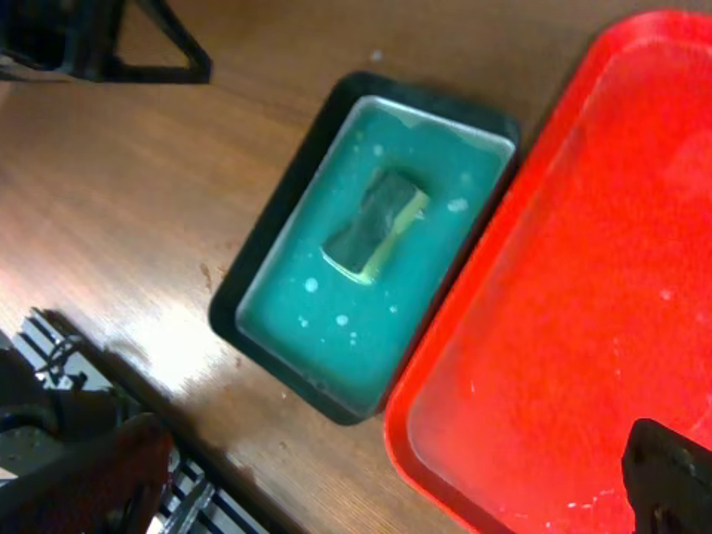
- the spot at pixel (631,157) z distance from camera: 0.356 m
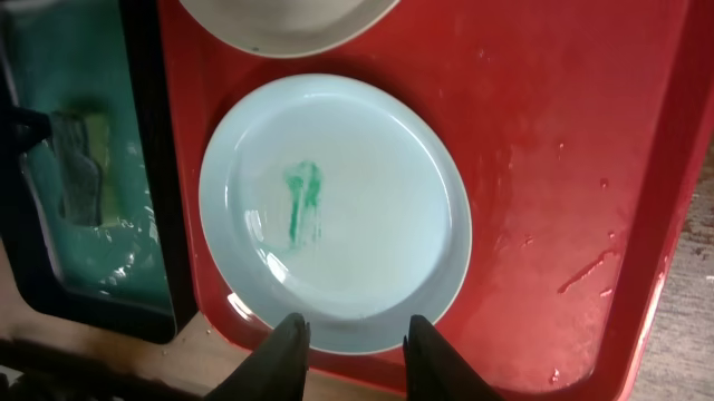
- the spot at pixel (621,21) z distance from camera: 0.173 m
